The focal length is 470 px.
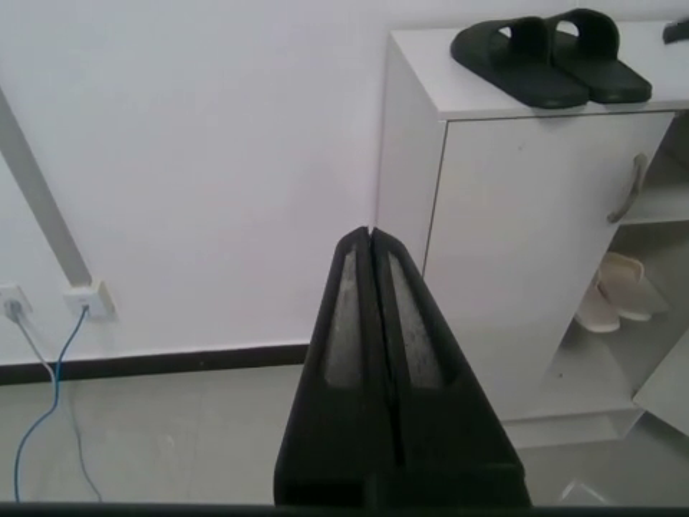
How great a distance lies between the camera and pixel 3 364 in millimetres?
1057

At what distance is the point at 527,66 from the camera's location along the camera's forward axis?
52.2 centimetres

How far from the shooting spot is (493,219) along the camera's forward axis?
55.2 cm

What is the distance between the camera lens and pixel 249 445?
100.9 centimetres

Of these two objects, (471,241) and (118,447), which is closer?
(471,241)

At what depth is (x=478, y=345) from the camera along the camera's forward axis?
28.46 inches

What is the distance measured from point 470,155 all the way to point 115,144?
55.5 centimetres

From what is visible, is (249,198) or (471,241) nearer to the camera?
(471,241)

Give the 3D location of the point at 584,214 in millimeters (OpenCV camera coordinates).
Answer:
(288, -52, 572)

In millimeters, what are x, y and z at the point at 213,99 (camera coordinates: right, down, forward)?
(-199, -240, 712)

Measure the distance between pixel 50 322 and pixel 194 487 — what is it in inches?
18.21

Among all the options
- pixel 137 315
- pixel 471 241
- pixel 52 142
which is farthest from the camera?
pixel 137 315

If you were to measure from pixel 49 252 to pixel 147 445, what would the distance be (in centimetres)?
46.1

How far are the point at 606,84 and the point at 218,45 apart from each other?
0.49 meters

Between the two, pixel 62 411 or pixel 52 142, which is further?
pixel 62 411

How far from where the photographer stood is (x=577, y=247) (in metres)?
0.61

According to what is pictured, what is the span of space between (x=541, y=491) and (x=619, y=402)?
0.24 m

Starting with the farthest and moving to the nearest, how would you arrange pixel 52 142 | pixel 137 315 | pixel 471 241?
pixel 137 315, pixel 52 142, pixel 471 241

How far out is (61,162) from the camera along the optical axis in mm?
748

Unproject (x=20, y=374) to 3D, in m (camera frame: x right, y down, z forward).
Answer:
(-0.759, 0.271, 1.077)

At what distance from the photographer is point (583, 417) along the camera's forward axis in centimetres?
104.1

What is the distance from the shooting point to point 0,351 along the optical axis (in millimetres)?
1029

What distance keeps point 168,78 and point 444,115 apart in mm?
437
